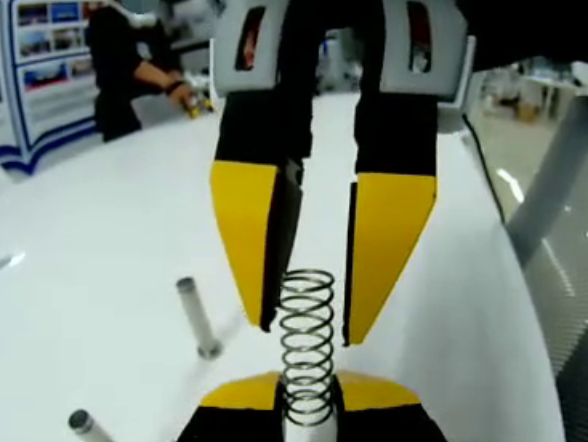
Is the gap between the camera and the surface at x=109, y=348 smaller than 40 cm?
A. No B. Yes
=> B. Yes
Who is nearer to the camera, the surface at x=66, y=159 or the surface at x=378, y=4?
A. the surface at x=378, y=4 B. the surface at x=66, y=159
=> A. the surface at x=378, y=4
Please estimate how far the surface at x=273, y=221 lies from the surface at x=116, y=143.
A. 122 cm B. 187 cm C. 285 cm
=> A. 122 cm
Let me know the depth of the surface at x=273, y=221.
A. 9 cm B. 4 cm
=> A. 9 cm
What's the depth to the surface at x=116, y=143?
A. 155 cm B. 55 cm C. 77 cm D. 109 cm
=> D. 109 cm
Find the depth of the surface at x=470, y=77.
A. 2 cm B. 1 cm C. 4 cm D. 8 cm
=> D. 8 cm
